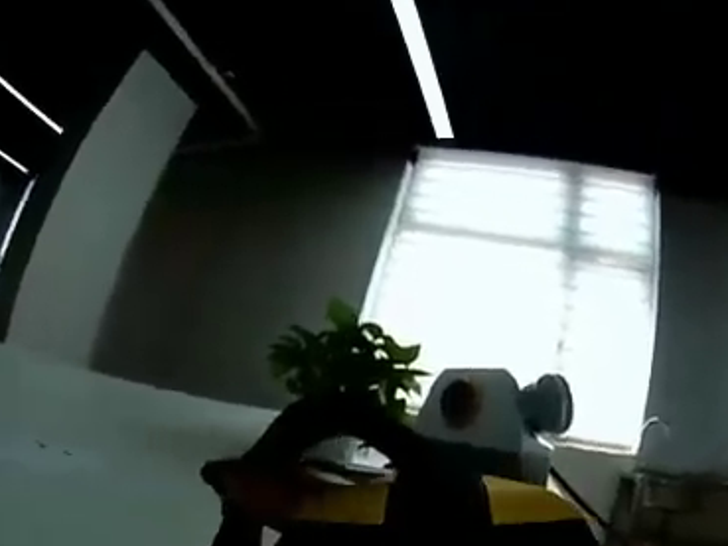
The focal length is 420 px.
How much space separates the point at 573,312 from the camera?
2.145 meters

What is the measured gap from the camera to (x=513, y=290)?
2.318m

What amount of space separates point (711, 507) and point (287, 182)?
3.579 m

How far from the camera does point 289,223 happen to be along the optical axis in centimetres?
303.3

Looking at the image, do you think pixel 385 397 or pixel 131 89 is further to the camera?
pixel 131 89

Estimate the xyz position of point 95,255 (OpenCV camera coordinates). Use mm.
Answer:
(-1809, -131, 2372)

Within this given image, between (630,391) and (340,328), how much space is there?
1.807 metres

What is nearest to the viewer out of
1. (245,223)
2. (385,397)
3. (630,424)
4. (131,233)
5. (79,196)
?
(385,397)

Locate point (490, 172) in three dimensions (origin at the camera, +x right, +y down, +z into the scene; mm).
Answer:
(836, -686, 2667)

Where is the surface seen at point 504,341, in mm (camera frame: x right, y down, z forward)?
(783, 390, 2232)

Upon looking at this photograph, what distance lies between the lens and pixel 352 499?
0.091 metres

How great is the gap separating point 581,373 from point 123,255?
3.019 m

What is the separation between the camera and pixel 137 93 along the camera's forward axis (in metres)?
2.378

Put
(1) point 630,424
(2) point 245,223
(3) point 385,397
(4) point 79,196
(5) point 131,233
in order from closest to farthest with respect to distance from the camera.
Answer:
1. (3) point 385,397
2. (1) point 630,424
3. (4) point 79,196
4. (5) point 131,233
5. (2) point 245,223

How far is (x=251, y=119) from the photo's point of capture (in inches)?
122.34

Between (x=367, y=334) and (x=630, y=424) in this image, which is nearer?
(x=367, y=334)

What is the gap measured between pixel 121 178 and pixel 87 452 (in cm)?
259.6

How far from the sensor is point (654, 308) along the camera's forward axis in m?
1.936

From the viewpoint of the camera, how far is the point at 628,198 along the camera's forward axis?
7.415ft

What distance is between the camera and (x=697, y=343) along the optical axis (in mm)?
1756

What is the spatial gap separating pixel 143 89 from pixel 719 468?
4.272 meters

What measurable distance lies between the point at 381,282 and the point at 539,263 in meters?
0.986

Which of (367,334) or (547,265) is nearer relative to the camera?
(367,334)
